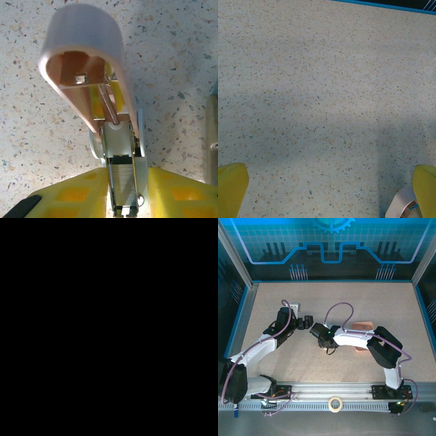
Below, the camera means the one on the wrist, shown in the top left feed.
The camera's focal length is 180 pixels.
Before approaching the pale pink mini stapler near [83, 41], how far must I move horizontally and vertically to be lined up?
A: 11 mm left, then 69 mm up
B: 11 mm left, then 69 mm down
A
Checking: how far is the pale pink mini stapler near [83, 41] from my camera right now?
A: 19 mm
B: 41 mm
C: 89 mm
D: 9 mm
B
